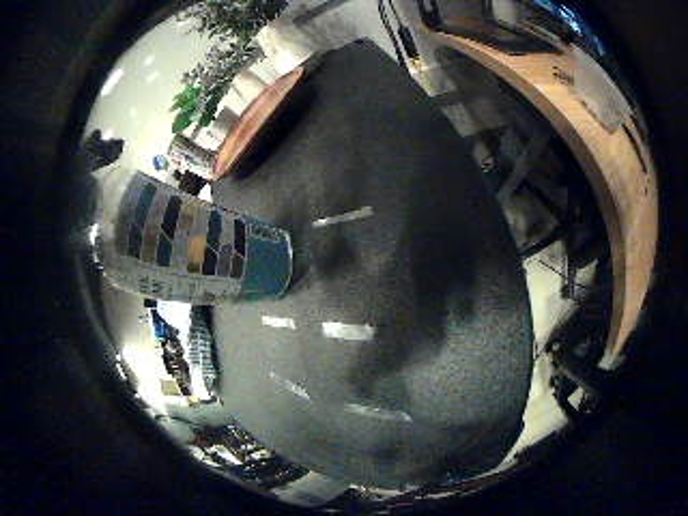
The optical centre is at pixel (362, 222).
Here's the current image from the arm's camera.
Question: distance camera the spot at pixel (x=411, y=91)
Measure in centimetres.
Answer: About 13.2 centimetres from the camera.

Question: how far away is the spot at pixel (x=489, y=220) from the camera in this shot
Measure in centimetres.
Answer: Depth: 7.7 centimetres.

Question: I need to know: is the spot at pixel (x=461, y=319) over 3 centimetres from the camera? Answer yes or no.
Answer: yes

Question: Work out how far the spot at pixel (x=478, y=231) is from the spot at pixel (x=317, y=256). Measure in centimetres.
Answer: It comes to 10.7 centimetres.

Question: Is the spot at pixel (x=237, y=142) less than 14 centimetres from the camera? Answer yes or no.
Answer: no

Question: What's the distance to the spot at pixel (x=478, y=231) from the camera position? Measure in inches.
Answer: The depth is 3.1 inches.

